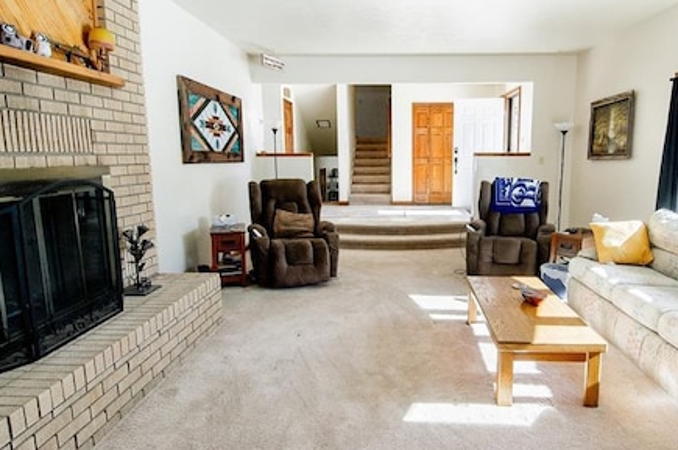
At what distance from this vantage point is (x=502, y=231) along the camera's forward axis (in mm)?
4316

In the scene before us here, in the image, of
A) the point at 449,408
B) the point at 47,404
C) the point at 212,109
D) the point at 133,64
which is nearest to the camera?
the point at 47,404

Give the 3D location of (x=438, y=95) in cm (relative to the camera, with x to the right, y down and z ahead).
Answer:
(191, -244, 810)

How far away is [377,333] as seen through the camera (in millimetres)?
3023

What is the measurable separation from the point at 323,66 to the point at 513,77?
2561mm

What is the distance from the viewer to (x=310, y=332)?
312cm

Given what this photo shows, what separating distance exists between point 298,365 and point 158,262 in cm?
156

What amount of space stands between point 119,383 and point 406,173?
6.81m

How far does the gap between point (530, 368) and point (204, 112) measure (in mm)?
3791

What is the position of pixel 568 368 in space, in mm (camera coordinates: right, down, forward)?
(1336, 833, 2399)

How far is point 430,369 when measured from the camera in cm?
246

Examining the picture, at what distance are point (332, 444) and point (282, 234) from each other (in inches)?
109

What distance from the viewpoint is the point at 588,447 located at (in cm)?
172

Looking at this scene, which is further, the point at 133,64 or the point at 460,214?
the point at 460,214

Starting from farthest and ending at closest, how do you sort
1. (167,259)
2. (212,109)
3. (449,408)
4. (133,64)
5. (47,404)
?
1. (212,109)
2. (167,259)
3. (133,64)
4. (449,408)
5. (47,404)

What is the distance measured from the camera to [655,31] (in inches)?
148

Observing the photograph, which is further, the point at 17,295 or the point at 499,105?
the point at 499,105

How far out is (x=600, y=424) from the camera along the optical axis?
187 cm

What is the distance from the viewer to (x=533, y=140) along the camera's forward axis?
580 cm

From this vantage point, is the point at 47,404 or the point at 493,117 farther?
the point at 493,117

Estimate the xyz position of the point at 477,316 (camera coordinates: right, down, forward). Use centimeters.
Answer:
(104, 68, 315)

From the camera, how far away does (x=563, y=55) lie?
552cm

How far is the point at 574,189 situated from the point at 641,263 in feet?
9.48
